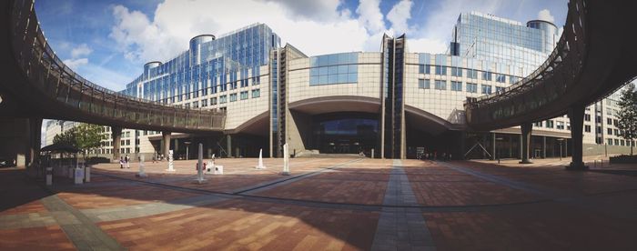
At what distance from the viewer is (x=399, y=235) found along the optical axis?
6465mm

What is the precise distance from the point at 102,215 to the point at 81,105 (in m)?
34.9

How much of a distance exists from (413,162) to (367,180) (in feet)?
84.3

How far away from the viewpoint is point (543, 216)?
321 inches

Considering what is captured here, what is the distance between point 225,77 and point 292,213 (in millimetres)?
63813

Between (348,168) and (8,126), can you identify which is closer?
(348,168)

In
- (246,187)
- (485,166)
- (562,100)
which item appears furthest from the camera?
(485,166)

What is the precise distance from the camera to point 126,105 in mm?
43969

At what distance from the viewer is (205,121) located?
60594 millimetres

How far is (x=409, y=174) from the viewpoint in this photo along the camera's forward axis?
21641mm

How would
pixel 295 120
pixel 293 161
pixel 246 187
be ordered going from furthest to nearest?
pixel 295 120
pixel 293 161
pixel 246 187

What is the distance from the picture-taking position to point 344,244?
227 inches

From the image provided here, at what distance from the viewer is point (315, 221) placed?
754cm

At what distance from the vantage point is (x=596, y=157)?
2355 inches

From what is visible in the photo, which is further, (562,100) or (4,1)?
(562,100)

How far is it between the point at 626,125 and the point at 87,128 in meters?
99.4

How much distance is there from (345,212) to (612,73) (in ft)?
61.0

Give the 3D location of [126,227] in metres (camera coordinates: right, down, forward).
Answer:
(-4.56, 2.44, 6.82)

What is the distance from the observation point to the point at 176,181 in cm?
1642

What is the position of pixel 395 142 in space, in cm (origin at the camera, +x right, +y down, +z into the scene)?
(1402, 307, 5231)

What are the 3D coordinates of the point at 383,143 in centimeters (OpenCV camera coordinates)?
(1194, 326, 5262)

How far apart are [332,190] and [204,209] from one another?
5791 millimetres

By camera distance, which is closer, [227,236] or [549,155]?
[227,236]
